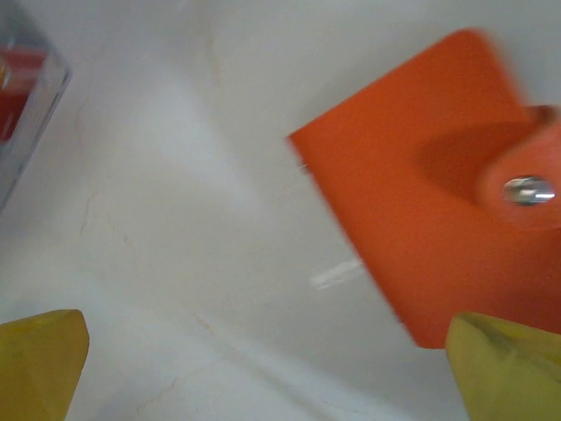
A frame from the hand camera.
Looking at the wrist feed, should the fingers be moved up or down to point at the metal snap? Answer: up
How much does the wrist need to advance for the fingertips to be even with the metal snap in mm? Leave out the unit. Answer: 26
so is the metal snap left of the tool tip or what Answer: no
